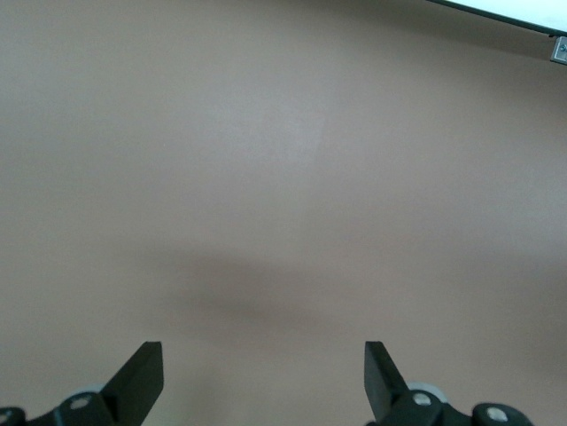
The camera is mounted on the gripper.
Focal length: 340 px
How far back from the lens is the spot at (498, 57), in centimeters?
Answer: roughly 61.9 centimetres
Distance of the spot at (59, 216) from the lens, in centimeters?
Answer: roughly 61.8 centimetres
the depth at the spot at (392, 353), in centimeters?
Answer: roughly 66.6 centimetres
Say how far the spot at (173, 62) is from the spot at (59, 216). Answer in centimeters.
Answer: roughly 34.5 centimetres
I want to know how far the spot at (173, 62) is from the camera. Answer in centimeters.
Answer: roughly 60.0 centimetres
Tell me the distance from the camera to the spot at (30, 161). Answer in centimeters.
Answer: roughly 60.7 centimetres
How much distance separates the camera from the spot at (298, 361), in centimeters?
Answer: roughly 66.0 centimetres
